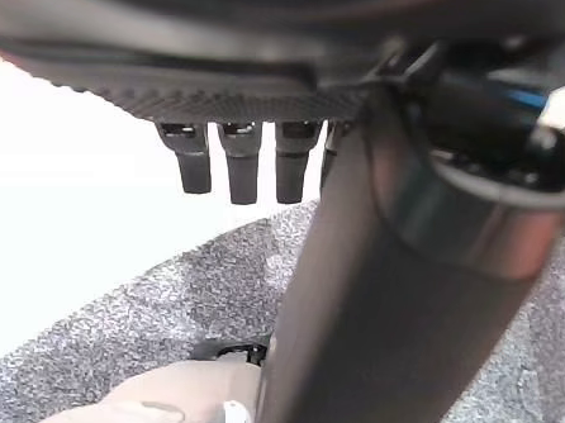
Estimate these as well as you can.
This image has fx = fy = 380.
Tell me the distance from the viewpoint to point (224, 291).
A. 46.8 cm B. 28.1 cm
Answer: A
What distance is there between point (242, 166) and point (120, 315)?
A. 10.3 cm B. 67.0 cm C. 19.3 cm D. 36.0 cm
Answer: D
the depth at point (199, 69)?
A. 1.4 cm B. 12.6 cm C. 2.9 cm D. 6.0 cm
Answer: D
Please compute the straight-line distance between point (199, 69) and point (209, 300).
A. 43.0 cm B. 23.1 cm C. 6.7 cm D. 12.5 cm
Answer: A
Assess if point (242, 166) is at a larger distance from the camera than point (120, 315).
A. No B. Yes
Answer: A
